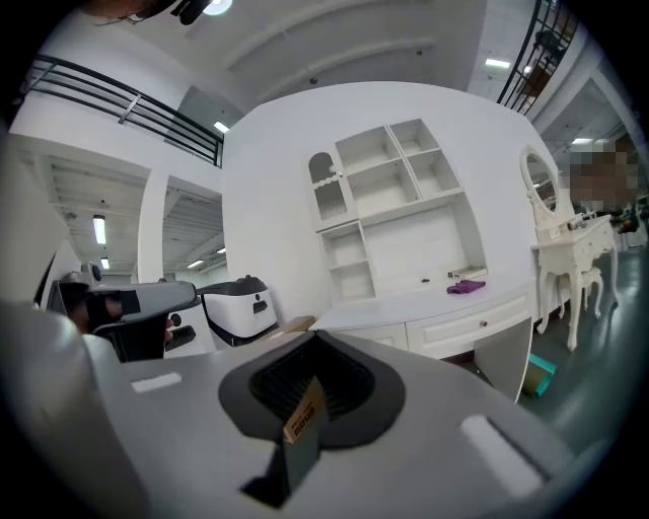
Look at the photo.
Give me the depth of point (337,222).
Point (337,222) sits about 94.4 cm away.

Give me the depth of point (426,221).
Point (426,221) sits about 97.1 cm away.

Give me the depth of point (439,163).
Point (439,163) sits about 80.8 cm away.

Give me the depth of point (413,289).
Point (413,289) sits about 85.3 cm away.

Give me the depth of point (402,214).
Point (402,214) sits about 97.5 cm away.

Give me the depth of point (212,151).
Point (212,151) sits about 187.9 cm away.

